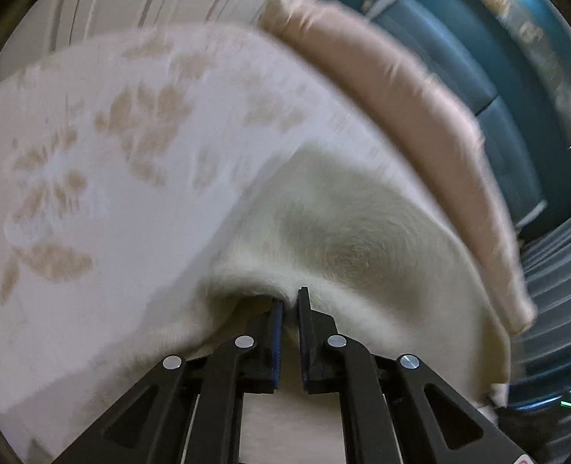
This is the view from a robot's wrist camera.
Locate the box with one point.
box not found

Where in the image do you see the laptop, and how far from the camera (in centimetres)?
laptop not found

